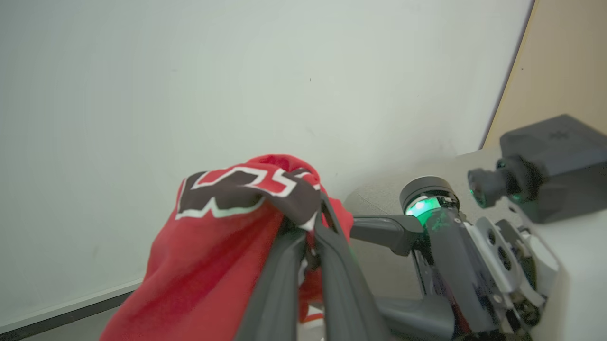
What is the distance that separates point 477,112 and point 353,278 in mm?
1687

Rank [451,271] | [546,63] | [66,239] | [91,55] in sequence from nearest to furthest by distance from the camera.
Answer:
1. [451,271]
2. [91,55]
3. [66,239]
4. [546,63]

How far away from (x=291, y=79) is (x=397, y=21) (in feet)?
1.48

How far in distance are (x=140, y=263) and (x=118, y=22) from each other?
582 mm

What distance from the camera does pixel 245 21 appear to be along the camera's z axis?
539mm

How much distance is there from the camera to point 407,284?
0.50 meters

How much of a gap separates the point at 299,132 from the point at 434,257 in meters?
0.64

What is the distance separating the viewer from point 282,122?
69.6cm

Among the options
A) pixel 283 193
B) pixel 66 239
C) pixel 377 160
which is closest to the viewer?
pixel 283 193

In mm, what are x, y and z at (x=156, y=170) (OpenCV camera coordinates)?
(-362, -25, 562)

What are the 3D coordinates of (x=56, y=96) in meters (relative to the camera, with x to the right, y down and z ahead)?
(-0.475, -0.162, 0.415)

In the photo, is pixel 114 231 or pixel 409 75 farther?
pixel 409 75

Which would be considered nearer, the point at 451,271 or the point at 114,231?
the point at 451,271

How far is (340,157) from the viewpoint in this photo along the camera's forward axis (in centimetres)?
88.2

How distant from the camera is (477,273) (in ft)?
0.40

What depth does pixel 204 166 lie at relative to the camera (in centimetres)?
62.0

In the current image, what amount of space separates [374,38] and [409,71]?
0.783 feet

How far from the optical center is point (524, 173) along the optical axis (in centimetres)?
8.6

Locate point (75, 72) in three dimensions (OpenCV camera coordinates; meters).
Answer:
(-0.438, -0.209, 0.417)

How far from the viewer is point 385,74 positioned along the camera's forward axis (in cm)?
83.8

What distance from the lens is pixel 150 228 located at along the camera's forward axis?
1.989ft

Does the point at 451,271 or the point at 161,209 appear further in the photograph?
the point at 161,209

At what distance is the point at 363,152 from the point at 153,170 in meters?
0.73
